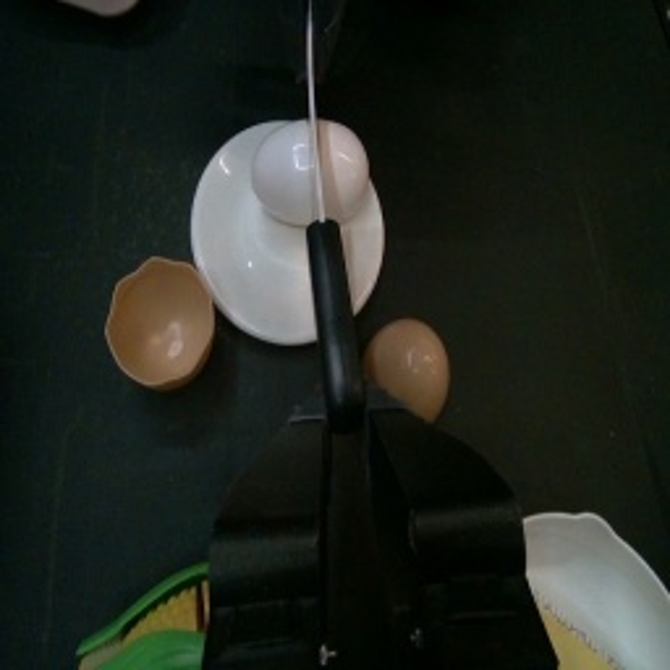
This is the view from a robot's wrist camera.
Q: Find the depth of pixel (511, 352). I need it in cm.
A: 21.4 cm
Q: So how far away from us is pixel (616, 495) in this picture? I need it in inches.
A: 7.9 in
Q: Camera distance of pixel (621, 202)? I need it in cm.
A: 25.3 cm
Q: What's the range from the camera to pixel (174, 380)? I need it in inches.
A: 6.5 in
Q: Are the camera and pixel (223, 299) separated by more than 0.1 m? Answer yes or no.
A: yes
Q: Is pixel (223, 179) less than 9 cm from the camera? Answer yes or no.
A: no
